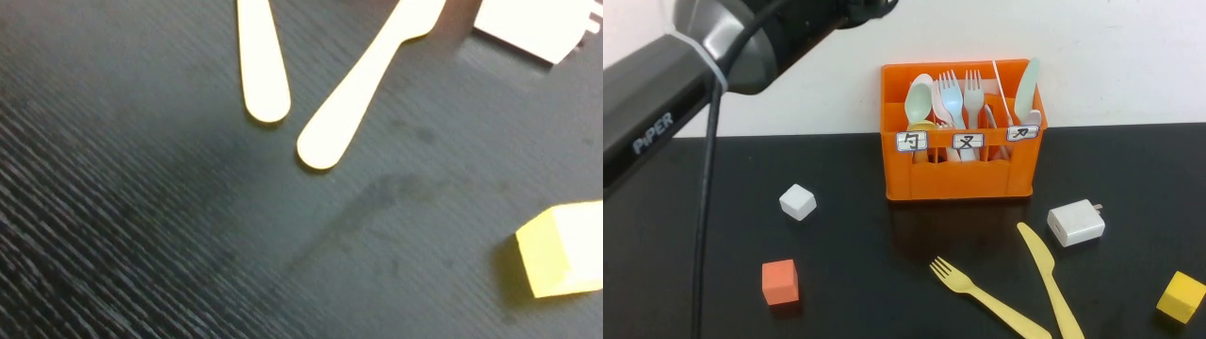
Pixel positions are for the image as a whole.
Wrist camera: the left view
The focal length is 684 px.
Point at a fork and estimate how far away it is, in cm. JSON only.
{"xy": [259, 38], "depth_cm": 36.0}
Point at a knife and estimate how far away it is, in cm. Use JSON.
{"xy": [377, 60], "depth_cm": 37.0}
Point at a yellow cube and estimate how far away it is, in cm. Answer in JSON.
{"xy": [579, 246], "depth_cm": 31.3}
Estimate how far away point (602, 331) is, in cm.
34.1
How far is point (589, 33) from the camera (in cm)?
40.5
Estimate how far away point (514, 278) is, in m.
0.34
